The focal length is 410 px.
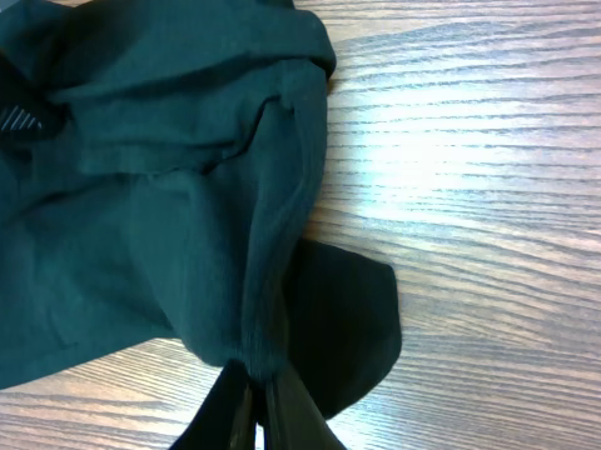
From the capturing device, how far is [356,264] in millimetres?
268

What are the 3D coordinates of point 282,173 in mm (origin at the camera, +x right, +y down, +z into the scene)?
(-12, -33, 258)

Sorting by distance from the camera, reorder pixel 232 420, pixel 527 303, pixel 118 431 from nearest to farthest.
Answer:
1. pixel 232 420
2. pixel 527 303
3. pixel 118 431

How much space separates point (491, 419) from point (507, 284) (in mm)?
83

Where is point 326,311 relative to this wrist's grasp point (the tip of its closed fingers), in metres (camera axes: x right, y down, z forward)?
(0.026, 0.021, 0.170)

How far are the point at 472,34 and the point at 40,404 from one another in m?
0.43

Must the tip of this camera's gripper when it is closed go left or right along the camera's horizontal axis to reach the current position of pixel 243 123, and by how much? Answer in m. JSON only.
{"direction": "left", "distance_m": 0.028}

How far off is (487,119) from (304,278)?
0.488 feet

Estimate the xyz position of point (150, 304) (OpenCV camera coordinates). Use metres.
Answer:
(-0.111, 0.059, 0.291)

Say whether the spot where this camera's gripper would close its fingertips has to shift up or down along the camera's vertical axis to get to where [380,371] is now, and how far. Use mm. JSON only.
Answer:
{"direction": "down", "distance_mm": 58}

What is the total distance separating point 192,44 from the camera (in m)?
0.26

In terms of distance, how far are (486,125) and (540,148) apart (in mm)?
32

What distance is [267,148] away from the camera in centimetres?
26.5

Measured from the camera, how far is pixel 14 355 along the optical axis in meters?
0.32

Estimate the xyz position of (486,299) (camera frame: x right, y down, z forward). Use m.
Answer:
(0.112, 0.045, 0.259)

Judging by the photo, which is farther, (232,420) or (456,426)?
(456,426)

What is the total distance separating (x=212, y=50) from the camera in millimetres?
258

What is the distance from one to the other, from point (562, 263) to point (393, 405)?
133 mm

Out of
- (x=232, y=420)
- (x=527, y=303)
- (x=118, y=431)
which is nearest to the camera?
(x=232, y=420)

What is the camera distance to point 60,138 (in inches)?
11.41

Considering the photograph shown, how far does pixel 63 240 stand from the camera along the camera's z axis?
303mm

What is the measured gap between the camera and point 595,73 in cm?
24.9

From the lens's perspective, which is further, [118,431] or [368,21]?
[118,431]

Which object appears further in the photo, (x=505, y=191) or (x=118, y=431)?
(x=118, y=431)

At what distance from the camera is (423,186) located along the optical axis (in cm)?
26.6

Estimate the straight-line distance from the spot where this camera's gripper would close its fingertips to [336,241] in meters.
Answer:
0.19

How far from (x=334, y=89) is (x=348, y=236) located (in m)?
0.10
